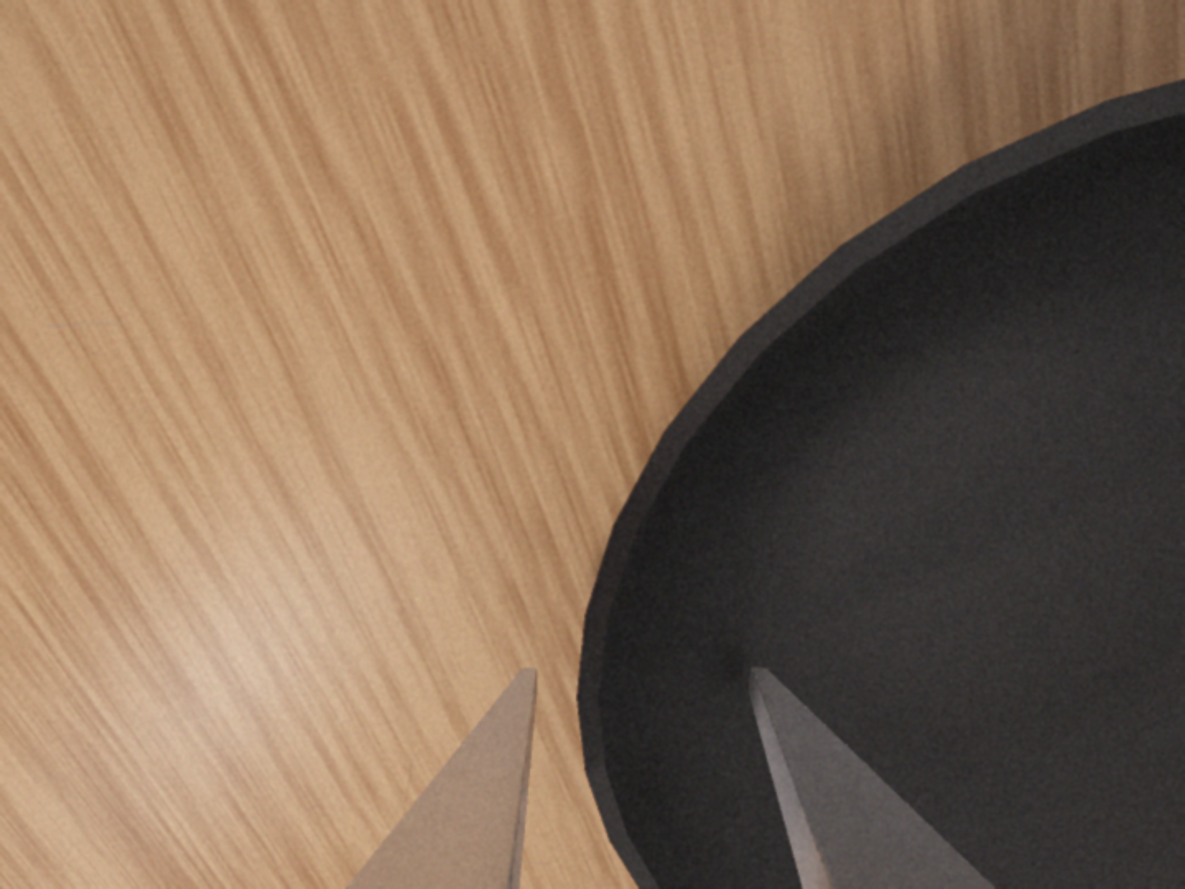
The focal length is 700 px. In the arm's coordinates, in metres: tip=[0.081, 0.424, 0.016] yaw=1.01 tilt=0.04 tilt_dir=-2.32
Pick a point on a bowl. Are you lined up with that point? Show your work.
Bowl: at (927, 535)
Going straight down, the gripper lands at: (641, 634)
Error right in the picture ≈ 0.048 m
Error up in the picture ≈ 0.025 m
Picture right, in the arm's axes = (cos(yaw), sin(yaw)) = (cos(1.01), sin(1.01)) = (0.532, 0.847)
Picture up, in the arm's axes = (-sin(yaw), cos(yaw)) = (-0.847, 0.532)
Move = error right × picture right + error up × picture up = 0.048 × (0.532, 0.847) + 0.025 × (-0.847, 0.532) = (0.004, 0.054) m
New position = tip + move = (0.081, 0.424) + (0.004, 0.054) = (0.085, 0.478) m
Length of the move = √(0.004² + 0.054²) = 0.054 m
Lined up (within 0.02 m)? 0.054 ≥ 0.02, so no
